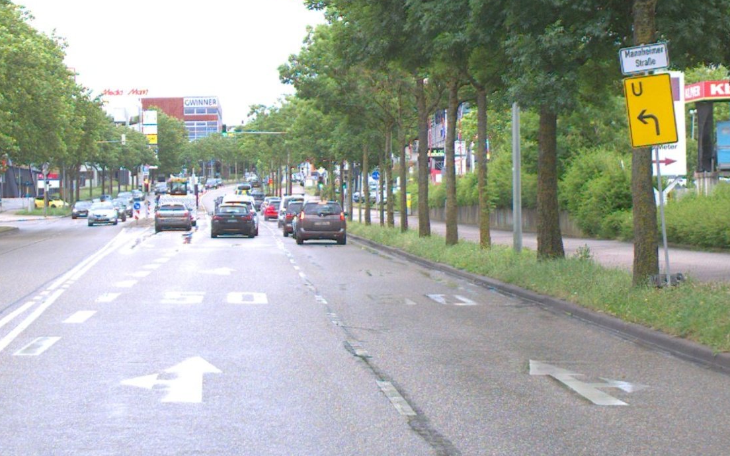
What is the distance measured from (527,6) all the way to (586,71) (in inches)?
58.8

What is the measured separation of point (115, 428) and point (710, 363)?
940 centimetres

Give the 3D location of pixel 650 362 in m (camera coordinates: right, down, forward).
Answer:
(2.79, 1.30, 22.23)

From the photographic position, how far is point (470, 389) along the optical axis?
61.8 ft

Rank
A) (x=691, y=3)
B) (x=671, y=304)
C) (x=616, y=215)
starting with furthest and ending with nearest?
1. (x=616, y=215)
2. (x=691, y=3)
3. (x=671, y=304)

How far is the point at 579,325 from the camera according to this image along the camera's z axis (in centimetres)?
2863

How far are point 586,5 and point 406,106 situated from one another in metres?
38.4

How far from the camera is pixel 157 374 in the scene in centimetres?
1986

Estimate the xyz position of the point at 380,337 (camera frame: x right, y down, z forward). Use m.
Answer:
(0.18, 1.25, 26.10)

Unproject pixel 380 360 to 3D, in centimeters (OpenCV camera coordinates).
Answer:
(15, 129, 2215)

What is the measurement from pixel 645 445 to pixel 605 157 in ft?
196

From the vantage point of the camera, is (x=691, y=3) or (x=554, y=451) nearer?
(x=554, y=451)

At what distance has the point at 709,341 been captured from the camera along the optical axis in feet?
77.7

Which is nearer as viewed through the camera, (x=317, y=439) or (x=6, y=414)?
(x=317, y=439)

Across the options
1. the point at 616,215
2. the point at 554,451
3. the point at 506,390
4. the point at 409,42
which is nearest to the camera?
the point at 554,451

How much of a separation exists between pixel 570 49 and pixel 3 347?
52.9ft

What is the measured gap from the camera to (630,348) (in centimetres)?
2449

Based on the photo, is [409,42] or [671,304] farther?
[409,42]

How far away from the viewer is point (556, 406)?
17312mm

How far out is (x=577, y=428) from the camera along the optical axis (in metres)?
15.6

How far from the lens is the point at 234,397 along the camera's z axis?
58.4 ft

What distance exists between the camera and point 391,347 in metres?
24.2

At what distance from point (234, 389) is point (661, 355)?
6636 mm
